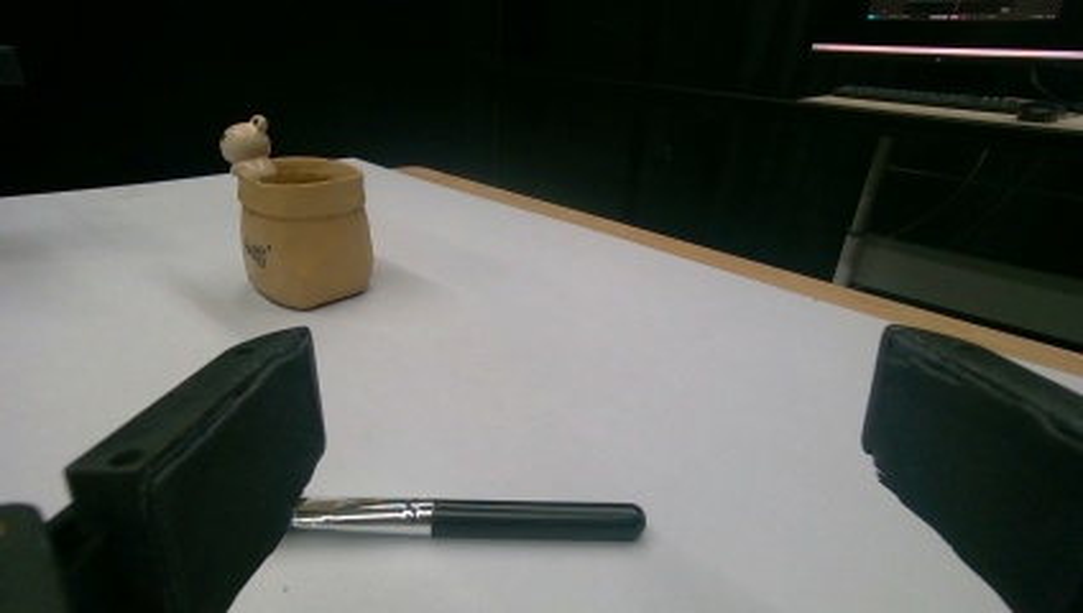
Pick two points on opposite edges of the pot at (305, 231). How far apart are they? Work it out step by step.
Physical size ≈ 7.2 cm
Edges: (240, 220), (363, 195)
Size in pixels = √((363 - 240)² + (220 - 195)²) = 126 px
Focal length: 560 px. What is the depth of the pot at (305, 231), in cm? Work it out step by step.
Depth = focal length · physical size / size in pixels = 560 · 7.2 / 126 = 32.0 cm
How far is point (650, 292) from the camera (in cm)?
40.2
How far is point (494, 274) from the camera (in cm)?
41.3
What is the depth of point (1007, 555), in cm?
6.2
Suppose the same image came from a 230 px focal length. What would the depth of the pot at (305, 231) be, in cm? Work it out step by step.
Depth = focal length · physical size / size in pixels = 230 · 7.2 / 126 = 13.1 cm
